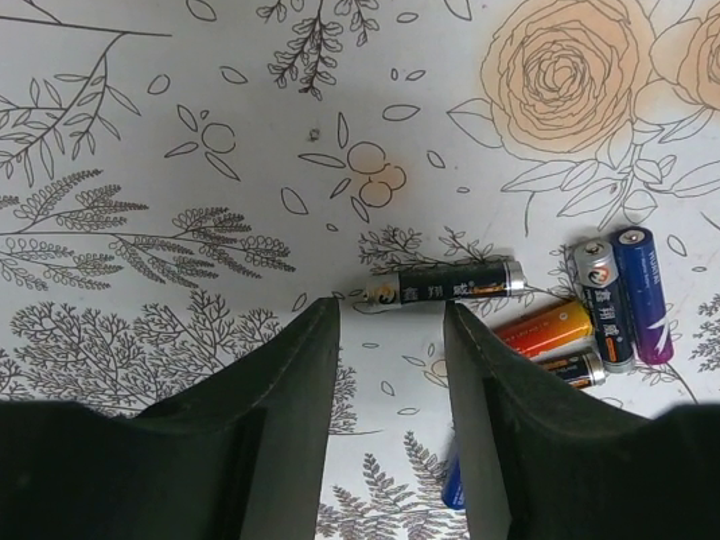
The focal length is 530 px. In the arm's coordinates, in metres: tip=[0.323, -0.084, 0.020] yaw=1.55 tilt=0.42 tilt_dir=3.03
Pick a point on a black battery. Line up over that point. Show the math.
Black battery: pixel (440, 284)
Where the gripper would land: (391, 310)
Error right in the image: about 0.014 m
Error up in the image: about 0.009 m
Image right, in the arm's axes = (cos(yaw), sin(yaw)) = (cos(1.55), sin(1.55)) = (0.021, 1.000)
Image up, in the arm's axes = (-sin(yaw), cos(yaw)) = (-1.000, 0.021)
Move = error right * image right + error up * image up = 0.014 * (0.021, 1.000) + 0.009 * (-1.000, 0.021) = (-0.009, 0.014) m
Target = tip + move = (0.323, -0.084) + (-0.009, 0.014) = (0.314, -0.070) m
Length of the move = sqrt((-0.009)^2 + 0.014^2) = 0.017 m
Lined up to begin with (within 0.02 m)? 0.017 < 0.02, so yes
